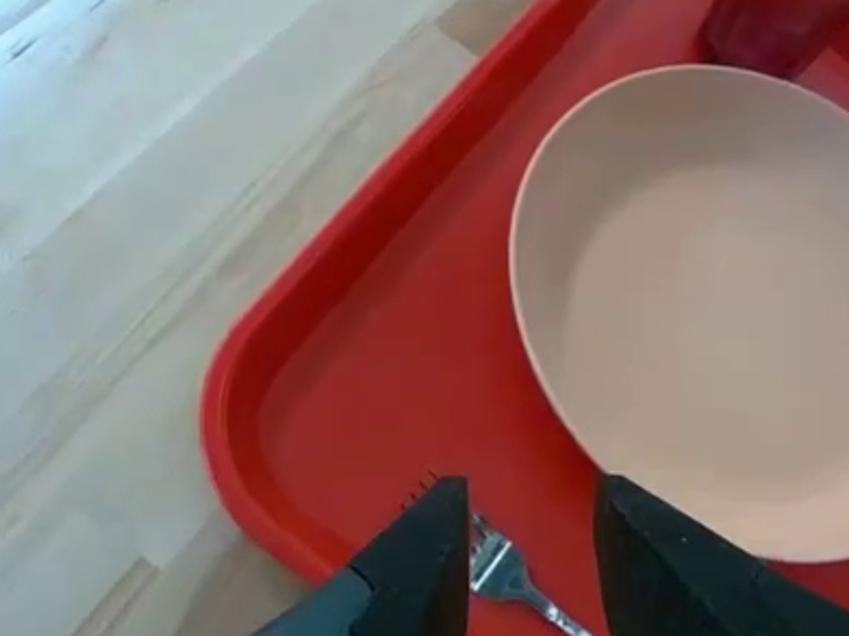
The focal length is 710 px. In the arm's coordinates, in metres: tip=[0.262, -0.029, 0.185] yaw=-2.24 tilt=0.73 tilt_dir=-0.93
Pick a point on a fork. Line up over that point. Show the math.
Fork: at (502, 584)
Spot straight below the gripper: (399, 594)
Offset right in the picture ≈ 0.043 m
Offset up in the picture ≈ 0.004 m
Picture right, in the arm's axes = (cos(yaw), sin(yaw)) = (cos(-2.24), sin(-2.24)) = (-0.620, -0.784)
Picture up, in the arm's axes = (-sin(yaw), cos(yaw)) = (0.784, -0.620)
Move = offset right × picture right + offset up × picture up = 0.043 × (-0.620, -0.784) + 0.004 × (0.784, -0.620) = (-0.024, -0.036) m
Goal = tip + move = (0.262, -0.029) + (-0.024, -0.036) = (0.238, -0.065) m
Length of the move = √((-0.024)² + (-0.036)²) = 0.043 m
Lined up already (within 0.02 m)? 0.043 ≥ 0.02, so no
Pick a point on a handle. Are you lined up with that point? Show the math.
Handle: at (767, 27)
Spot straight below the gripper: (399, 594)
Offset right in the picture ≈ 0.181 m
Offset up in the picture ≈ 0.291 m
Picture right, in the arm's axes = (cos(yaw), sin(yaw)) = (cos(-2.24), sin(-2.24)) = (-0.620, -0.784)
Picture up, in the arm's axes = (-sin(yaw), cos(yaw)) = (0.784, -0.620)
Move = offset right × picture right + offset up × picture up = 0.181 × (-0.620, -0.784) + 0.291 × (0.784, -0.620) = (0.116, -0.322) m
Goal = tip + move = (0.262, -0.029) + (0.116, -0.322) = (0.378, -0.351) m
Length of the move = √(0.116² + (-0.322)²) = 0.342 m
Lined up (within 0.02 m)? 0.342 ≥ 0.02, so no
